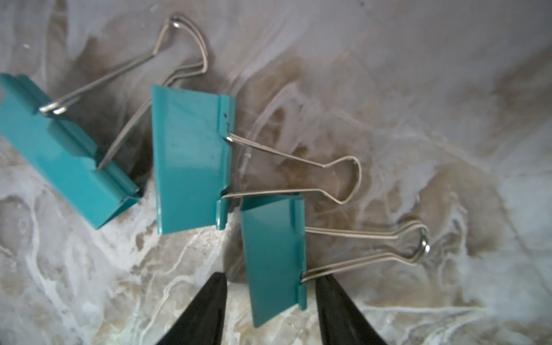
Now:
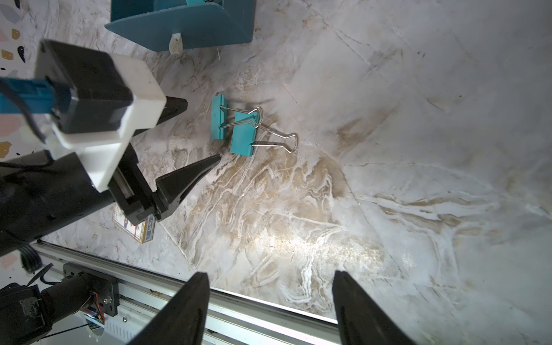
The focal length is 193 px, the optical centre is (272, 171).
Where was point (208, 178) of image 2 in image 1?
[117, 261]
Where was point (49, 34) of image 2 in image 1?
out of view
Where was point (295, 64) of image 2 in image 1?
out of view
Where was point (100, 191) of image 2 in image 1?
moved
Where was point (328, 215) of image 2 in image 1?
[454, 292]
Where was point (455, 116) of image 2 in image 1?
out of view
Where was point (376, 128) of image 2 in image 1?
out of view
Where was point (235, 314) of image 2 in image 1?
out of view
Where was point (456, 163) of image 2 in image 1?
out of view
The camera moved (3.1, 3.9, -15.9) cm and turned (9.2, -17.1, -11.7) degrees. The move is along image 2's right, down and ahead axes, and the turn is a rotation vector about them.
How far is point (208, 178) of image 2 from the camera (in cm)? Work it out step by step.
In image 1: (117, 261)
Lens distortion: small, but non-square pixels can throw off triangulation
Depth by eye ≈ 27.6 cm
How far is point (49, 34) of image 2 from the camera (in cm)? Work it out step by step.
In image 1: out of view, so can't triangulate
Depth by eye ≈ 44.1 cm
